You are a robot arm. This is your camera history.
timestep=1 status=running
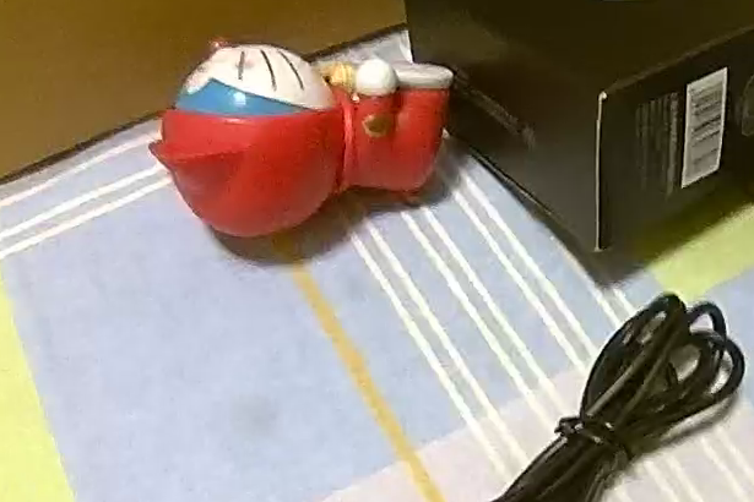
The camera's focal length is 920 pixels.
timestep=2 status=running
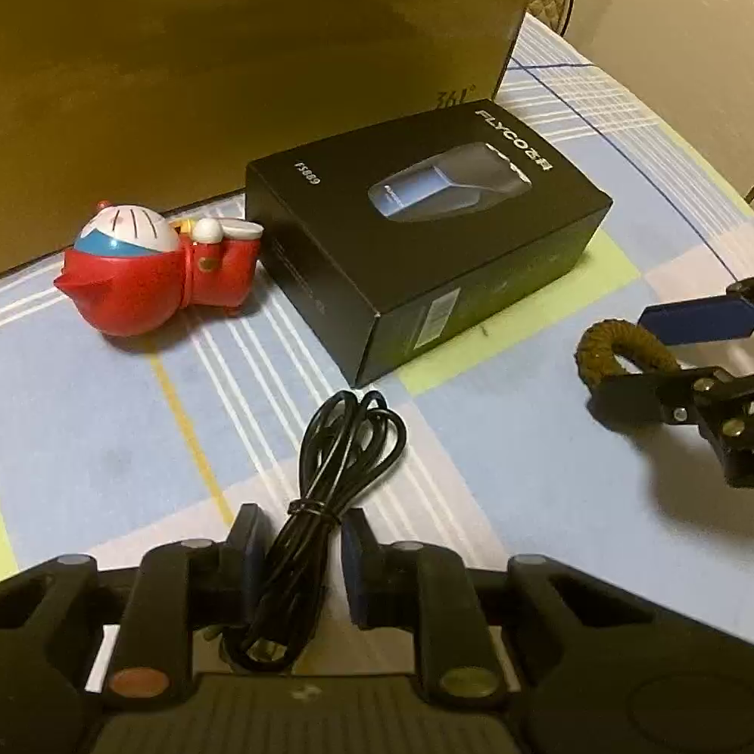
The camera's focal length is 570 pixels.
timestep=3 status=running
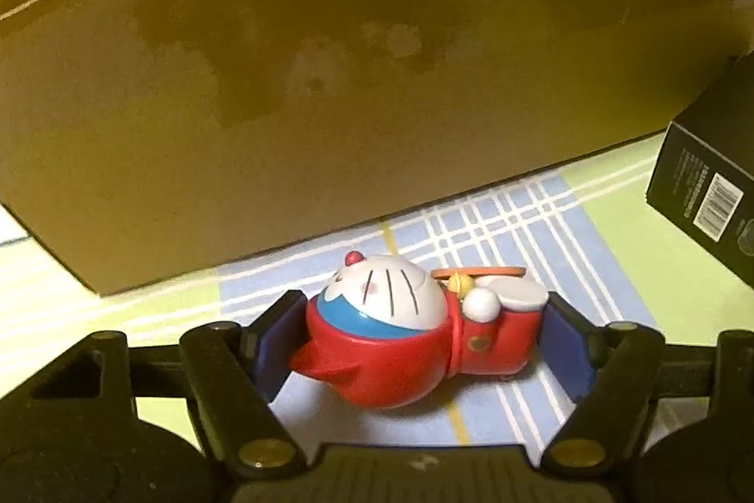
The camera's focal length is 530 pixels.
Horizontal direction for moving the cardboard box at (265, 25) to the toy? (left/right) Right
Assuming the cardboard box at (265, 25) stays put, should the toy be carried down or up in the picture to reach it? Up
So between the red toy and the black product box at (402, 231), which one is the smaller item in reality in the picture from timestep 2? The red toy
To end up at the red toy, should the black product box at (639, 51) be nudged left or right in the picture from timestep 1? Left
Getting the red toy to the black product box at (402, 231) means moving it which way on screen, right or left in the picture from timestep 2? Right
